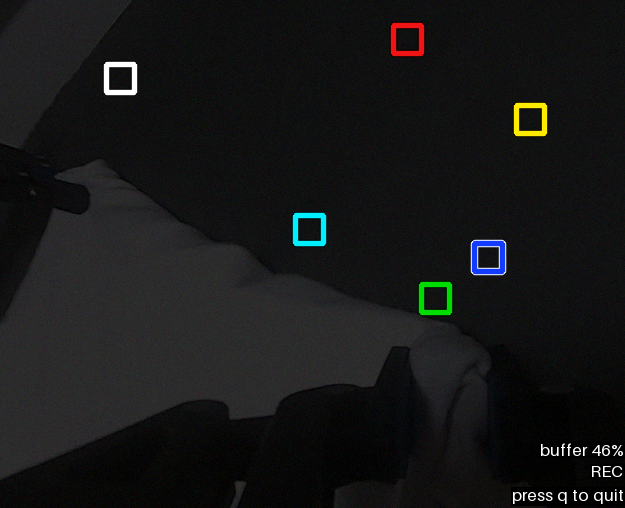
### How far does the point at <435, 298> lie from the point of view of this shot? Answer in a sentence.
In this image, the depth of the point at <435, 298> is roughly 0.189 m.

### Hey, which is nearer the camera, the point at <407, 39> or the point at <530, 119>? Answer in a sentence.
When the point at <407, 39> and the point at <530, 119> are compared by distance to the camera, the closer is the point at <530, 119>.

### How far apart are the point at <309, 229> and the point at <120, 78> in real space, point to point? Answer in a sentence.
The point at <120, 78> lies at a distance from the point at <309, 229> of about 0.361 m.

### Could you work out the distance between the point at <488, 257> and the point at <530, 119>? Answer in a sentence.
The direct distance between the point at <488, 257> and the point at <530, 119> works out to 0.052 m.

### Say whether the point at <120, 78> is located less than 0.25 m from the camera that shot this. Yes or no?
No.

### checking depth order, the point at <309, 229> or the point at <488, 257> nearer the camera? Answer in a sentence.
Between the point at <309, 229> and the point at <488, 257>, the one closer to the camera is the point at <488, 257>.

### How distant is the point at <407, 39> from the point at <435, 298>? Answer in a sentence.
The vector from the point at <435, 298> to the point at <407, 39> has a length of 0.134 m.

